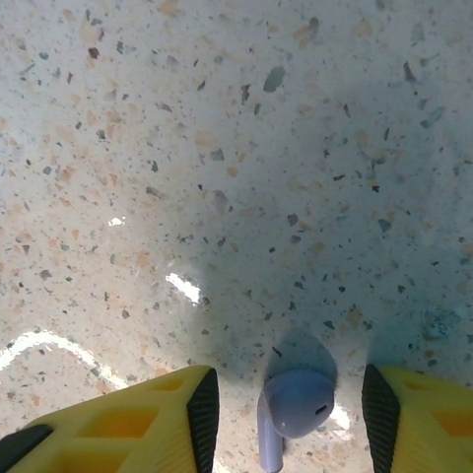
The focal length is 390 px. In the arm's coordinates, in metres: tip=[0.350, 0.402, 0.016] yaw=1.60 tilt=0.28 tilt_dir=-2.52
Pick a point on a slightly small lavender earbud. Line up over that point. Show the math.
Slightly small lavender earbud: at (296, 403)
Spot straight below the gripper: (290, 383)
Gap right in the image ≈ 0.002 m
Gap up in the image ≈ -0.001 m
Image right, in the arm's axes = (cos(yaw), sin(yaw)) = (cos(1.60), sin(1.60)) = (-0.029, 1.000)
Image up, in the arm's axes = (-sin(yaw), cos(yaw)) = (-1.000, -0.029)
Move = gap right × image right + gap up × image up = 0.002 × (-0.029, 1.000) + (-0.001) × (-1.000, -0.029) = (0.001, 0.002) m
Goal = tip + move = (0.350, 0.402) + (0.001, 0.002) = (0.351, 0.404) m
Distance to move = √(0.001² + 0.002²) = 0.002 m
Already lined up (within 0.02 m)? 0.002 < 0.02, so yes
